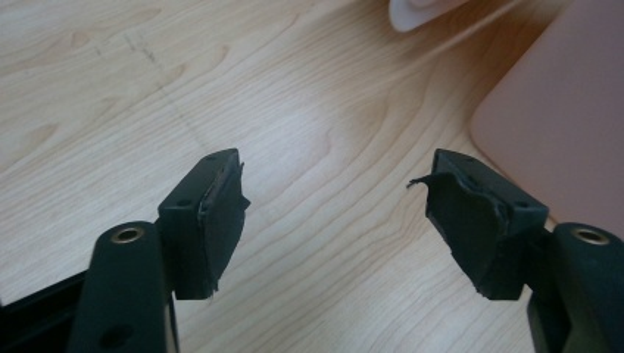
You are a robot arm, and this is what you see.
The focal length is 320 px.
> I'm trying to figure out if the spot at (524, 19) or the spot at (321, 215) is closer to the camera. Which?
spot at (321, 215)
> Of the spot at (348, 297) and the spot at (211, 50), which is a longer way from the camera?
spot at (211, 50)
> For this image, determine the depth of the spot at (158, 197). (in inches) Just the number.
6.8
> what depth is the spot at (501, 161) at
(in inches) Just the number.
7.7
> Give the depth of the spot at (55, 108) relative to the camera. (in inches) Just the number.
7.4
